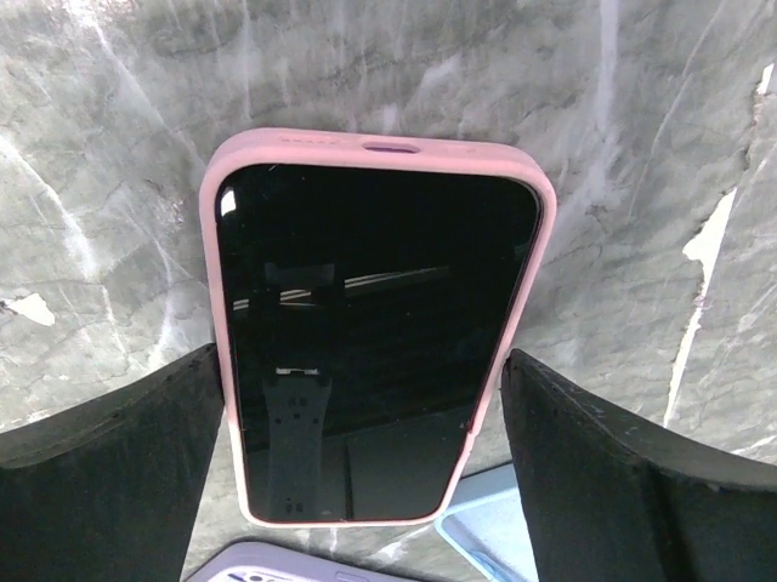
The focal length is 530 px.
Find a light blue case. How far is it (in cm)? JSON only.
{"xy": [482, 524], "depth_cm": 22.4}
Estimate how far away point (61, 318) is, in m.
0.140
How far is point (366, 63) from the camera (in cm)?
10.2
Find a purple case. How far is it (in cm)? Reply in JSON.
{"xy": [245, 557], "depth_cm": 22.4}
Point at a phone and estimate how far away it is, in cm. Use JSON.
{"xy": [374, 233], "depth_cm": 11.5}
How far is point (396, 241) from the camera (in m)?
0.117
